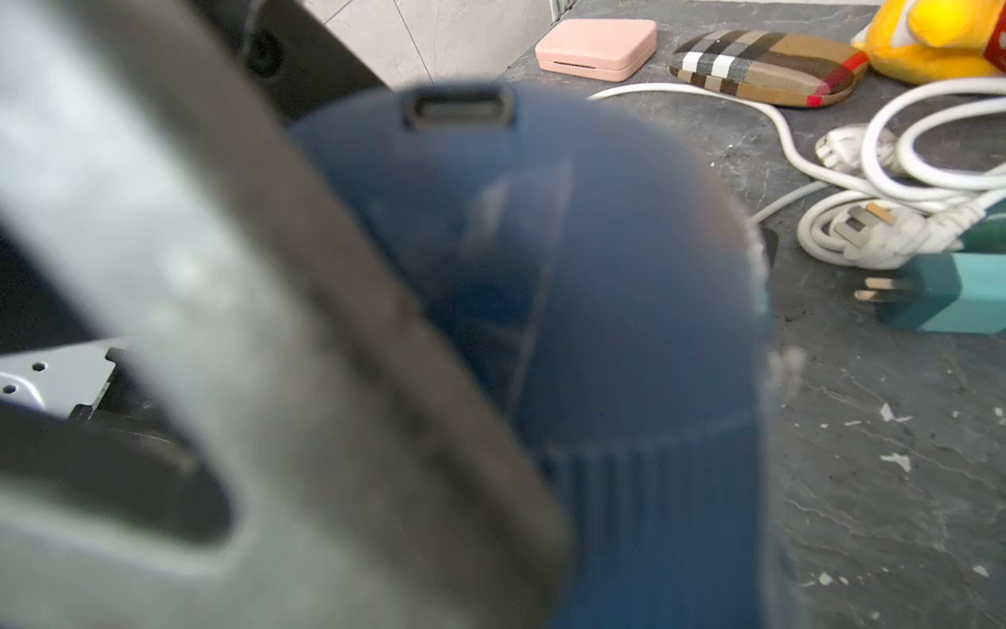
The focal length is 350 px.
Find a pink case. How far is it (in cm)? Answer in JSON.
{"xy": [595, 49], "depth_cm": 44.1}
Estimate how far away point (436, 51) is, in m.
0.58
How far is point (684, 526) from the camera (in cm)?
5.1
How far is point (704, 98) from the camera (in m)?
0.36
